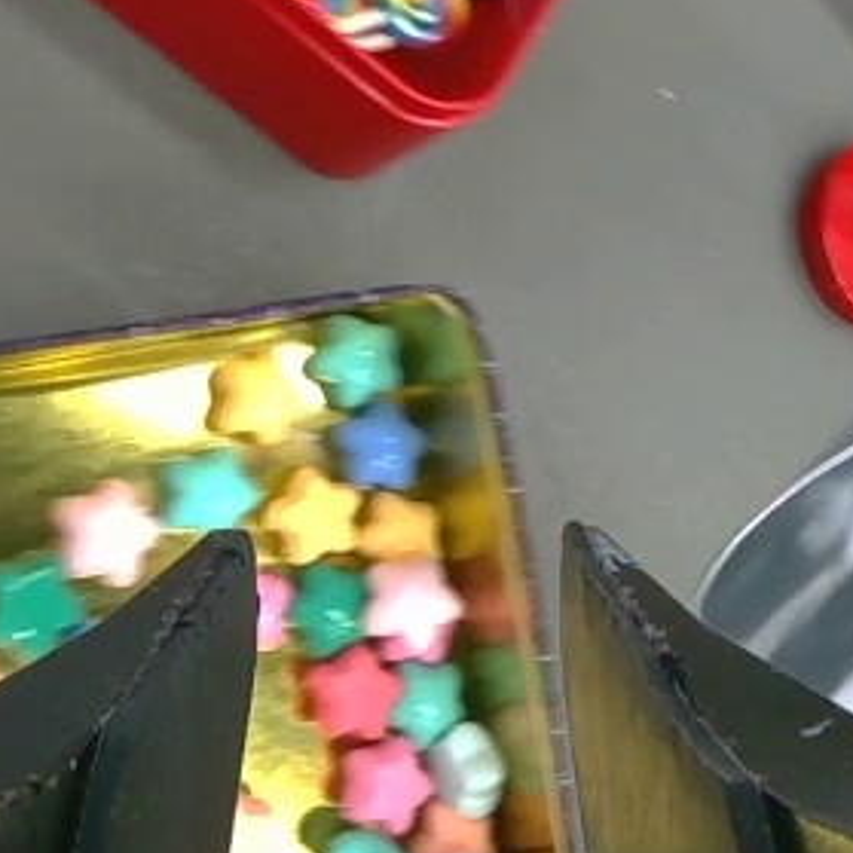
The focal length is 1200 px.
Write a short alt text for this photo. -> A gripper's two dark jaws reach over a table holding colourful little stars and several containers.
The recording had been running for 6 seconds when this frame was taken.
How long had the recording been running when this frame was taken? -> It had been running for 6 seconds.
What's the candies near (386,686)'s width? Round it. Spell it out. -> Two centimetres
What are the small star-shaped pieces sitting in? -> They are in a container with a shiny gold inside.
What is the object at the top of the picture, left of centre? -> A red container
